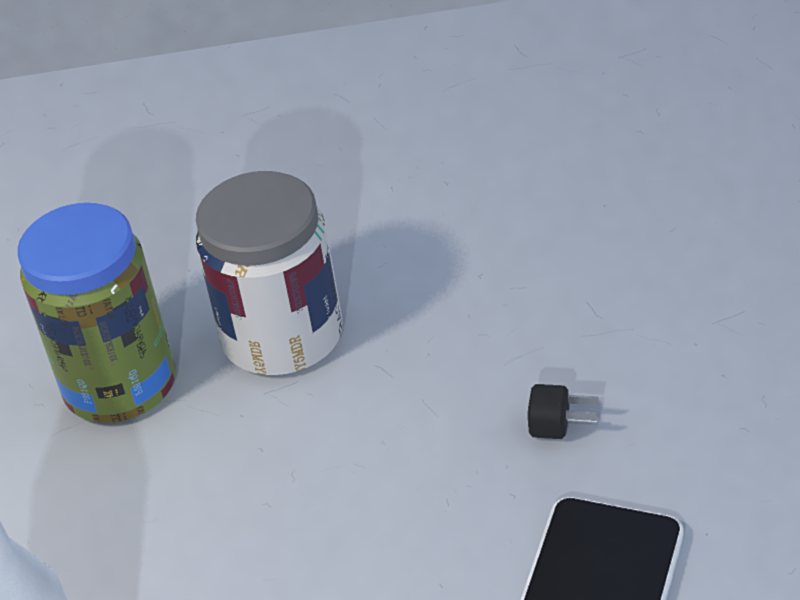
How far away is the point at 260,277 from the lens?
104.8 centimetres

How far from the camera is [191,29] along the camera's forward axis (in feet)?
9.86

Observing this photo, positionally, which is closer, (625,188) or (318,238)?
(318,238)

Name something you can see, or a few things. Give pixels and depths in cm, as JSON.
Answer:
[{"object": "jar", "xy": [96, 312], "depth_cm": 102.7}]

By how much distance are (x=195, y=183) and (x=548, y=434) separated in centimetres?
36.4

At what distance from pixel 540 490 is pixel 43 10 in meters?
2.28

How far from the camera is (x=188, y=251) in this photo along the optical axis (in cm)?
121.0

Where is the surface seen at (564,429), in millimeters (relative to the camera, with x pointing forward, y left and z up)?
(1042, -99, -78)

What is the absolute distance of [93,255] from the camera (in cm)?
102.1

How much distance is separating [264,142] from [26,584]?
54.5 centimetres

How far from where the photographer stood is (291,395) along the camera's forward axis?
1102mm

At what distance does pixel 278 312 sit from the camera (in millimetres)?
1070

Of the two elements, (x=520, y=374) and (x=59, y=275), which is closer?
(x=59, y=275)

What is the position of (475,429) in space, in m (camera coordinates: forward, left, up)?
(1.065, -0.046, -0.080)

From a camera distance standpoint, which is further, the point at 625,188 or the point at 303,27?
the point at 303,27

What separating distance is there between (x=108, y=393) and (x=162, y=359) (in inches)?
1.60

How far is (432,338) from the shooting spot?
1.12 metres

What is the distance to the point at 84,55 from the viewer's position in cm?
298.4
